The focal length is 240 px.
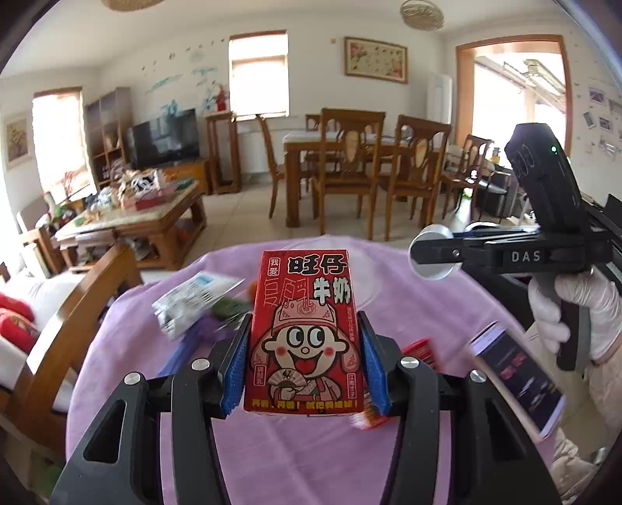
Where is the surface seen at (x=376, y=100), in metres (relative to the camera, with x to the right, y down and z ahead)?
(1.032, -2.315, 2.821)

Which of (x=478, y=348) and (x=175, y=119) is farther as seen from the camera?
(x=175, y=119)

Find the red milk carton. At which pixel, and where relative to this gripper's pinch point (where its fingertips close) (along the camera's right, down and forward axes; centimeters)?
(305, 330), offset (0.0, -0.5, -3.3)

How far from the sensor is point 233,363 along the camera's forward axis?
76mm

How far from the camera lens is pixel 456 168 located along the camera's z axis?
8.493 feet

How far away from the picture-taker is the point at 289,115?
2926 mm

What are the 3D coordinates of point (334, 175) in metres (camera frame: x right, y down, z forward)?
(0.214, -0.623, 1.682)

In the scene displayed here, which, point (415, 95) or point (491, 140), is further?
point (415, 95)

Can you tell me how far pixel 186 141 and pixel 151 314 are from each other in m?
3.31

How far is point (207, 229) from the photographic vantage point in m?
2.10

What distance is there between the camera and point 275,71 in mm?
2581

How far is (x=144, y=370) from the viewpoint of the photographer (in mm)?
206

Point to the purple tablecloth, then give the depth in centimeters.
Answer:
[311, 458], 14.6 centimeters

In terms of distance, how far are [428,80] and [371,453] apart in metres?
3.96

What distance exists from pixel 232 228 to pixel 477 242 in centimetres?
214.3

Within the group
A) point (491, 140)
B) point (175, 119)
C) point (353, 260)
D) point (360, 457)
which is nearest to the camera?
point (360, 457)

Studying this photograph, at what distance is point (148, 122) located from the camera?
2481 mm

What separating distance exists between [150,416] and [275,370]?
51 mm

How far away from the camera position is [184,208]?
1668mm
